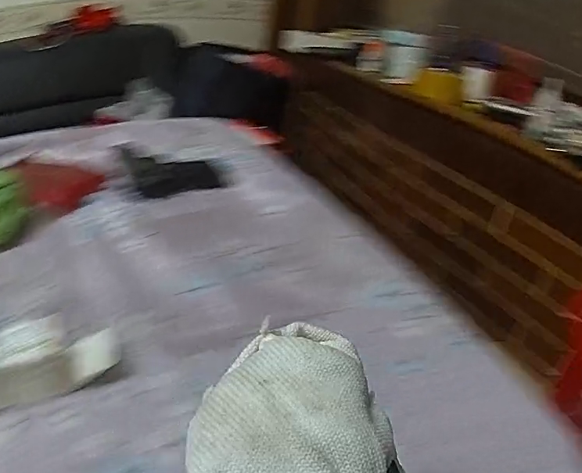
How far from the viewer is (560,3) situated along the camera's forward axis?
0.744 meters

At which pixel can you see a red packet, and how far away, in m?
(62, 181), 0.483 m

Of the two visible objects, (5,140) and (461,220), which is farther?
(461,220)

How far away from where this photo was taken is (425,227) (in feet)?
2.967

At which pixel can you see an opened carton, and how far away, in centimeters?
(23, 356), 23.2 centimeters

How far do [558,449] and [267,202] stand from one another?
0.368 m

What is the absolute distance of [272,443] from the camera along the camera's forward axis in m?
0.088

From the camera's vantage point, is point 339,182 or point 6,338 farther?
point 339,182

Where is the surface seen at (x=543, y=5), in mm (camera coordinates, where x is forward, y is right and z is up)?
(781, 476, 488)

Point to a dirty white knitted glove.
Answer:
(293, 448)

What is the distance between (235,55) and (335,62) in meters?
0.425

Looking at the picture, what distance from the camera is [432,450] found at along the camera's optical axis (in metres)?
0.247

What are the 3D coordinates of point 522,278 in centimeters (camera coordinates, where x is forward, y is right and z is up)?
(72.4, 37.7, -5.4)

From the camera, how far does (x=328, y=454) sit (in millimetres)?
87

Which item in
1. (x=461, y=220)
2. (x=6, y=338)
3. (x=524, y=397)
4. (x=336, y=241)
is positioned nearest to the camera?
(x=6, y=338)

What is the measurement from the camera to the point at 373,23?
4.539 ft

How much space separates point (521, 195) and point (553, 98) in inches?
6.86

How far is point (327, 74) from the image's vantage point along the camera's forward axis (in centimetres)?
120.4

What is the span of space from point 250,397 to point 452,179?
0.800m

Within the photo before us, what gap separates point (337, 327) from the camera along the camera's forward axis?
34.0cm
